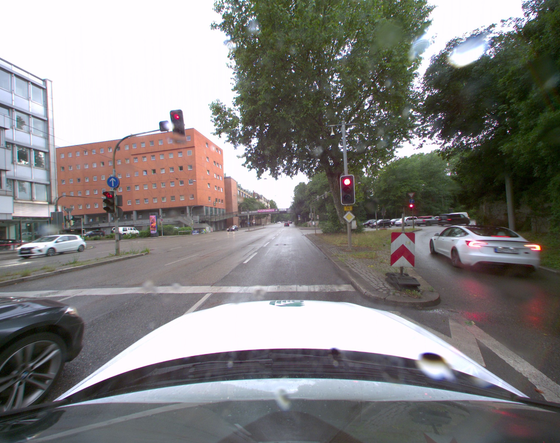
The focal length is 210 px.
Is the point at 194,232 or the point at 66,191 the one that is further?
the point at 66,191

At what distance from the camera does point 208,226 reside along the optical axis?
184 ft

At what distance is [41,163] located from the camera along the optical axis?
24.0 meters

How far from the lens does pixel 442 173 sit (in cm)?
5496

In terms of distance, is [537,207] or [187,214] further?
[187,214]

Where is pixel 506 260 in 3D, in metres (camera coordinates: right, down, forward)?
(6.34, 1.06, 5.79)

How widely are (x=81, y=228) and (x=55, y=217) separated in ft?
192

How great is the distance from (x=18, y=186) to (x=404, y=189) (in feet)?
211

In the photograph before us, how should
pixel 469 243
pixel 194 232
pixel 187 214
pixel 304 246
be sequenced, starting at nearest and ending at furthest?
pixel 469 243
pixel 304 246
pixel 194 232
pixel 187 214

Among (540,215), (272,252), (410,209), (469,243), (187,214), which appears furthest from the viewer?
(410,209)

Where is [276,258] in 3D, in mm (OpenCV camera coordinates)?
(-153, 1562, 9010)

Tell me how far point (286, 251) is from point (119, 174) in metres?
70.1

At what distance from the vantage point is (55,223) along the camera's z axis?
1943 cm

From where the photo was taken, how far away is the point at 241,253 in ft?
35.1

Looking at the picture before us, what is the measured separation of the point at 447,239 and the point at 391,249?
5.19 metres

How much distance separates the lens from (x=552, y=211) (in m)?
9.57

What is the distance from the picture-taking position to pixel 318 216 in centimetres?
5322

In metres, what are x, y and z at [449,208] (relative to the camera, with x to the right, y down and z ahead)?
(46.51, -3.41, 56.97)

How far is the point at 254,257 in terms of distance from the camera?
9.22 metres

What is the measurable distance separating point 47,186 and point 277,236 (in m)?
26.0

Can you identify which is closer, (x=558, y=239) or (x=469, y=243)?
(x=469, y=243)

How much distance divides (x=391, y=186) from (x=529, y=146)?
5762cm

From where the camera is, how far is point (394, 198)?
53.1m
